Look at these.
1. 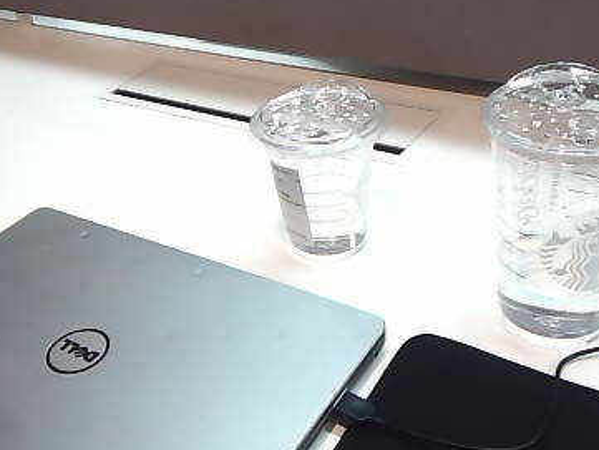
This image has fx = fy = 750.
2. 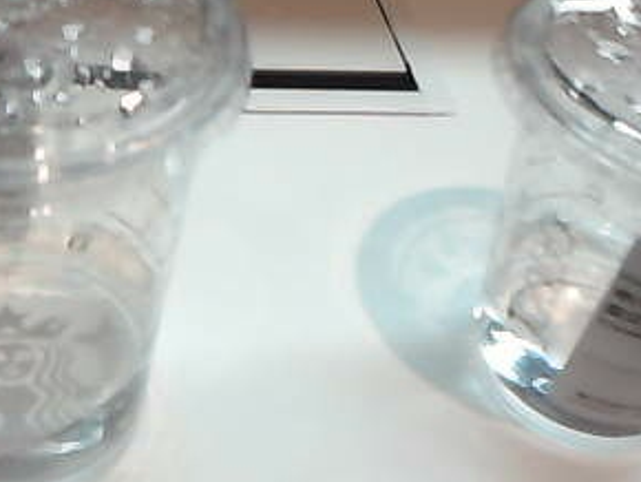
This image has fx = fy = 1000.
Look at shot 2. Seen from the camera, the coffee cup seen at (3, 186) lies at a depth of 16.9cm.
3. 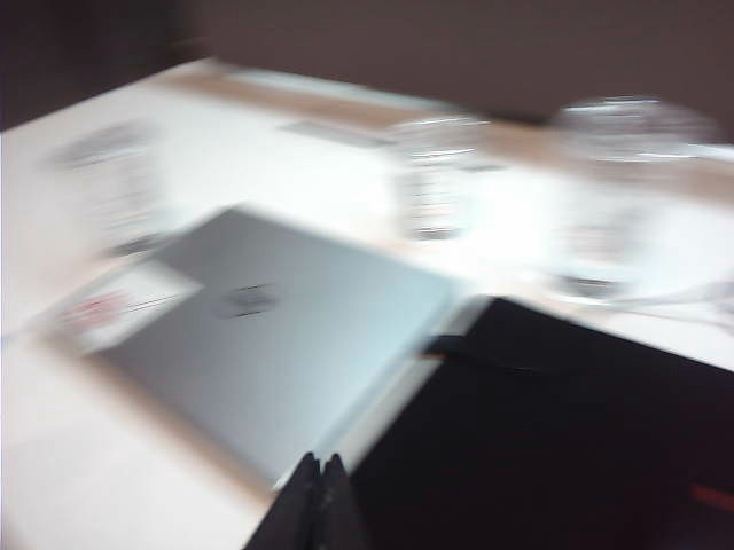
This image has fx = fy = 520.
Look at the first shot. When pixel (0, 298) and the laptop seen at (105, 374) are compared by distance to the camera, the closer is the laptop seen at (105, 374).
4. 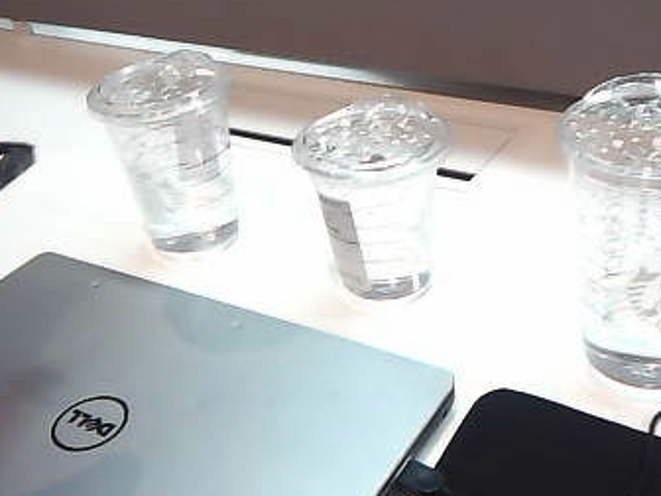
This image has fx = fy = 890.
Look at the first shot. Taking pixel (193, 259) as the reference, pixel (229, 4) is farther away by 32.2cm.
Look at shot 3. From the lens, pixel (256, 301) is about 46.9cm away.
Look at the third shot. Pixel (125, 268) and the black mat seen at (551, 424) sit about 42.7cm from each other.
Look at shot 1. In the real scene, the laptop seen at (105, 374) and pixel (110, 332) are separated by 3.6cm, point to point.
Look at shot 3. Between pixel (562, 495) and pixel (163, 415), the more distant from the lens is pixel (163, 415).
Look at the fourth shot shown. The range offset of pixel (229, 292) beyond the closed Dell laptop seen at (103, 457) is 14.3cm.
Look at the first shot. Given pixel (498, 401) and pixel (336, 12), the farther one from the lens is pixel (336, 12).
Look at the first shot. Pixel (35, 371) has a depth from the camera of 46.1cm.
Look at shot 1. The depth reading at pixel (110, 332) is 48.4cm.
